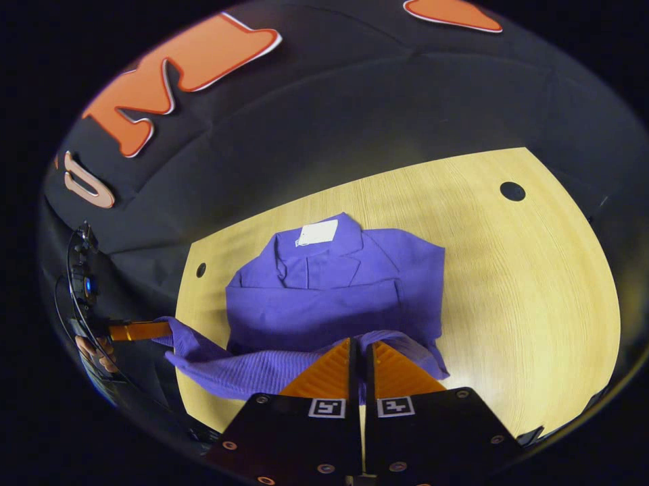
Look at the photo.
### What's the as-the-crow-flies distance from the surface at (397, 202) to the table at (528, 304)?
Roughly 32.0 centimetres.

### How far apart are the surface at (302, 180) and the surface at (438, 317) in real space, point to point?
Roughly 40.3 centimetres.

### I'd like to know the distance between the surface at (504, 155) and the surface at (188, 295).
Roughly 98.1 centimetres.

### depth of the table at (528, 304)
Roughly 19.6 centimetres.

### For this image, determine the depth of the surface at (335, 194).
Roughly 49.3 centimetres.

